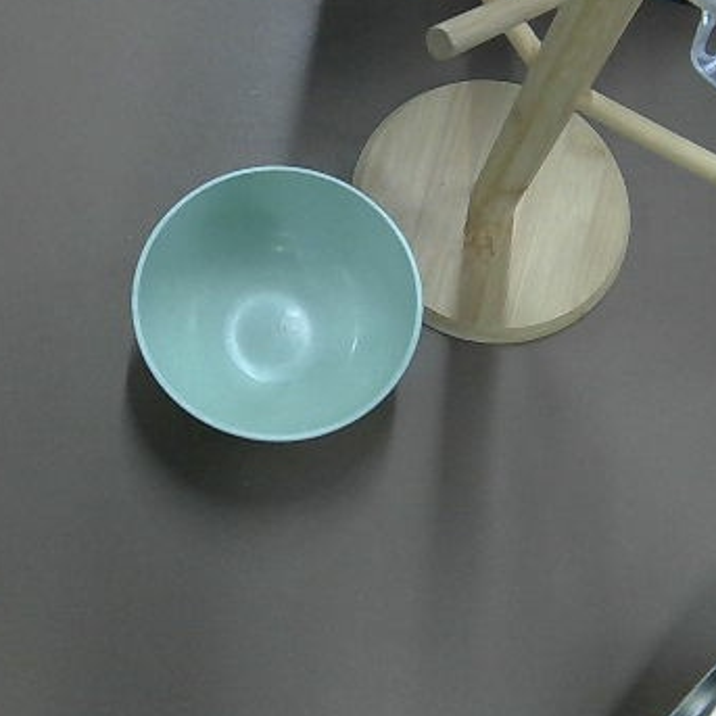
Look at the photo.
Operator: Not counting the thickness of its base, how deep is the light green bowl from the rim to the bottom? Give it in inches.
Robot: 1.9 inches
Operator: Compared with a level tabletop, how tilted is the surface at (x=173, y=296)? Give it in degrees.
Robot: 57 degrees
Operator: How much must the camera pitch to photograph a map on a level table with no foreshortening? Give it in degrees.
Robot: 16 degrees
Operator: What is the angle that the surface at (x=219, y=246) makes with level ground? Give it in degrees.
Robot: 52 degrees
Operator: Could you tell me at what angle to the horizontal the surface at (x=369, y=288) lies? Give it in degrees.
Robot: 53 degrees
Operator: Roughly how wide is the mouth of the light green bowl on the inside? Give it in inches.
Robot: 4.9 inches
